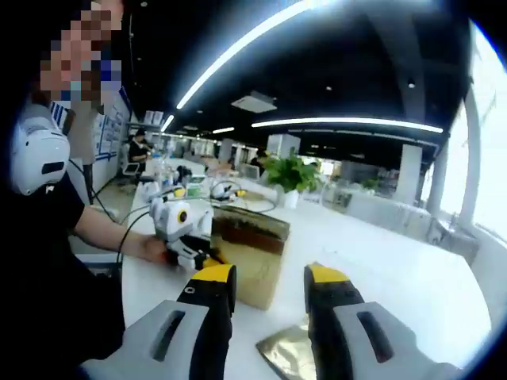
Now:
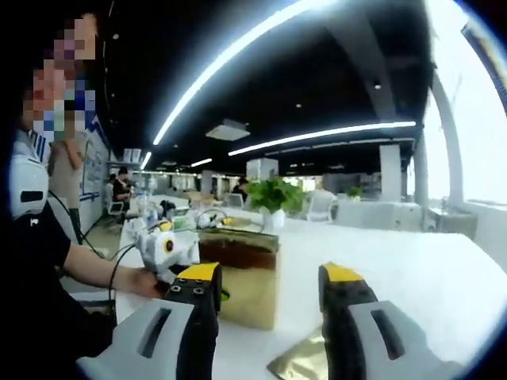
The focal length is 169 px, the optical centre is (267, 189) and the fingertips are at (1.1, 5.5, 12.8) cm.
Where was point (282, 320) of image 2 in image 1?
[277, 302]
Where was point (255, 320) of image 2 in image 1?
[254, 300]
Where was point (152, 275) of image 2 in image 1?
[162, 243]
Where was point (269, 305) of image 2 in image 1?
[269, 287]
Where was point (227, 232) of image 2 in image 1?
[241, 212]
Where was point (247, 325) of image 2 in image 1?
[245, 302]
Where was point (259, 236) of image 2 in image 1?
[271, 221]
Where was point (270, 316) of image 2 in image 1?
[268, 299]
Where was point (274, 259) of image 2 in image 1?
[282, 246]
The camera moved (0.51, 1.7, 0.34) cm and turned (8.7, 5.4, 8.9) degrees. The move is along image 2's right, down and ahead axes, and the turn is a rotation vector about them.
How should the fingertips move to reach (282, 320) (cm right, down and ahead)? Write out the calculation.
In image 1: (277, 302)
Lens distortion: too large to triangulate
Estimated depth ≈ 23.9 cm
Right of the camera ≈ 2.6 cm
Down from the camera ≈ 23.7 cm
Offset = (right, down, depth) − fingertips = (2.6, 23.7, 23.9) − (1.1, 5.5, 12.8) = (1.5, 18.2, 11.1) cm
If I closed now, would that point be between the fingertips? no
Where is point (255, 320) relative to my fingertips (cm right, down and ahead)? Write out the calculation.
In image 1: (254, 300)
Lens distortion: too large to triangulate
Estimated depth ≈ 21.3 cm
Right of the camera ≈ -1.9 cm
Down from the camera ≈ 21.3 cm
Offset = (right, down, depth) − fingertips = (-1.9, 21.3, 21.3) − (1.1, 5.5, 12.8) = (-3.0, 15.8, 8.5) cm
If I closed now, would that point be between the fingertips? no
